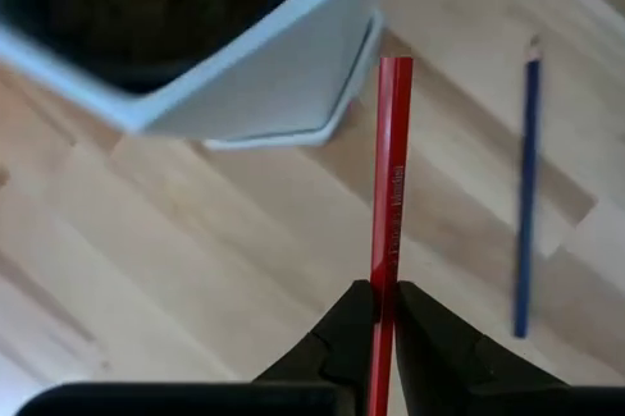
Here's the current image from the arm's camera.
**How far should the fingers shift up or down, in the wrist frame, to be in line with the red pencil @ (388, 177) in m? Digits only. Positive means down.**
-0.034

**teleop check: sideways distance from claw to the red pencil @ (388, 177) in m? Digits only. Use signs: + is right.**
-0.002

